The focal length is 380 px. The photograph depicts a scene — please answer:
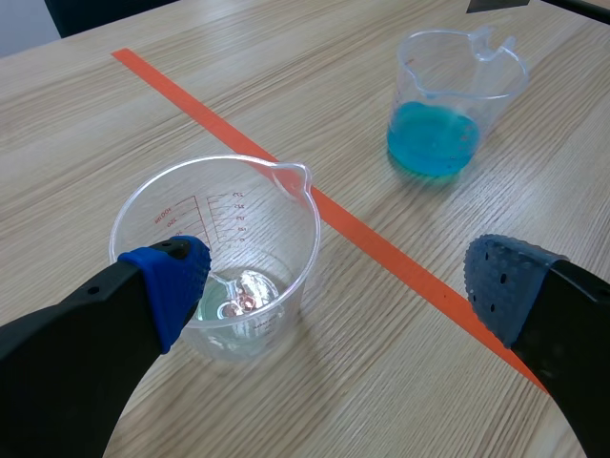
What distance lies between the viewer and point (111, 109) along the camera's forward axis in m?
0.351

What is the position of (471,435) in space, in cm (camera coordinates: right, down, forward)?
(8.8, 10.8, 20.1)

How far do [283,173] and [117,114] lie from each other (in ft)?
0.802

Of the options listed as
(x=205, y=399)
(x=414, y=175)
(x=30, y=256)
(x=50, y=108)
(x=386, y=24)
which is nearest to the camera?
(x=205, y=399)

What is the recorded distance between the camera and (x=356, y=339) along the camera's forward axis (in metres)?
0.230

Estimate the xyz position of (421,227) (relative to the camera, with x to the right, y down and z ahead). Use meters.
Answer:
(0.086, -0.007, 0.284)

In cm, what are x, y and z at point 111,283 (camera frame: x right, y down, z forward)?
(-4.3, 1.0, 8.0)

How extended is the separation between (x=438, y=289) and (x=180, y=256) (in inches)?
7.70

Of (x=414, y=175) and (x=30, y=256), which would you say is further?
(x=414, y=175)

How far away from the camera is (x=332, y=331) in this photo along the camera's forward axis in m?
0.232

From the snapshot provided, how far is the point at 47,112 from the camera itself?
344mm

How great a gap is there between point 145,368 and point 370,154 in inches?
10.95

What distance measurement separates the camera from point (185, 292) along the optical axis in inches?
4.21

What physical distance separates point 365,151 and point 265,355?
0.199 m

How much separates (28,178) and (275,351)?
245 mm

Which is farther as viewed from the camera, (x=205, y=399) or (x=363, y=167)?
(x=363, y=167)

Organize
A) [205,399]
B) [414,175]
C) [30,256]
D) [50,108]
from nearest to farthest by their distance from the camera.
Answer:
[205,399] → [30,256] → [414,175] → [50,108]

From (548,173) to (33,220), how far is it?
42.0 cm

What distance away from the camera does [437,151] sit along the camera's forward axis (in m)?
0.290

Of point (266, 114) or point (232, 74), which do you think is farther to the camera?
point (232, 74)

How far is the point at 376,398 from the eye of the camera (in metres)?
0.210

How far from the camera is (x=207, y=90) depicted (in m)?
0.376

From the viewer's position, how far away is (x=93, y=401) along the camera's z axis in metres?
0.074
